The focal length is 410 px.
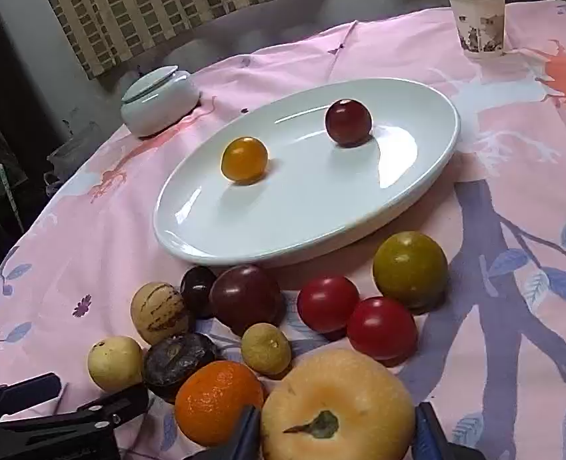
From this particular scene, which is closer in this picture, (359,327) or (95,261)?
(359,327)

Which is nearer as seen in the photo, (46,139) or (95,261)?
(95,261)

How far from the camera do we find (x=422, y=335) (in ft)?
0.620

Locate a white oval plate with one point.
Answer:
[399,189]

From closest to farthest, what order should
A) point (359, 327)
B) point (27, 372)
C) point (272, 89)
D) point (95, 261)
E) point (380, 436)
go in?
point (380, 436) → point (359, 327) → point (27, 372) → point (95, 261) → point (272, 89)

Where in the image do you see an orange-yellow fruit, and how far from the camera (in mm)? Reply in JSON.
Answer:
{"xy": [244, 159], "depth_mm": 354}

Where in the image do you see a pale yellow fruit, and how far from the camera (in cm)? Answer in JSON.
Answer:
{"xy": [339, 429], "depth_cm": 10.0}

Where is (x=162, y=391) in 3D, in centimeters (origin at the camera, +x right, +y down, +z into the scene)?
(-6.9, 8.5, 20.8)

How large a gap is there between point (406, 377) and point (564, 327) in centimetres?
8.2

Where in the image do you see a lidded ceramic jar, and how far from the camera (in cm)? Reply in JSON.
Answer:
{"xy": [159, 103], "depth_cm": 62.9}

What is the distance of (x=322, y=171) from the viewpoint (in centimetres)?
33.5

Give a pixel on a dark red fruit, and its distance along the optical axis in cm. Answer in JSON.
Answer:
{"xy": [347, 123], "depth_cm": 33.4}

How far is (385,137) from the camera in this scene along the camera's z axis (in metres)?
0.338

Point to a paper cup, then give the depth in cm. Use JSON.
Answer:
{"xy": [479, 23], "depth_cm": 40.0}

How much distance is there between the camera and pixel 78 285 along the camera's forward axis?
382 mm

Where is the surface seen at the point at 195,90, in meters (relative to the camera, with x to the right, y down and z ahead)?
(-0.153, -0.244, 0.670)

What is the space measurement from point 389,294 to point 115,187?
0.458m

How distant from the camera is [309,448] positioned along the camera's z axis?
99mm

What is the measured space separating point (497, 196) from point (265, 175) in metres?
0.199

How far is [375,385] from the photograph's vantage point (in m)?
0.106

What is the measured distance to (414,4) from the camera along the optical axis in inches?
40.62

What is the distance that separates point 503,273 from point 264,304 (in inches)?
5.18

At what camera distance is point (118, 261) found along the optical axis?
377 millimetres
